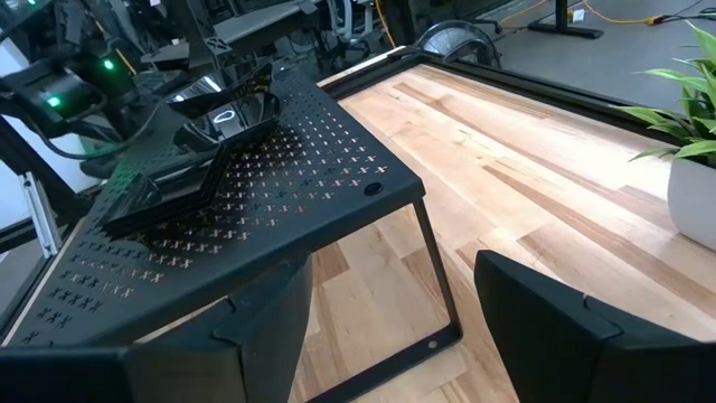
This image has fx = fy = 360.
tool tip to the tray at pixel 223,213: 136mm
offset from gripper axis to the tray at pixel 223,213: 92mm to the left, then 24mm down
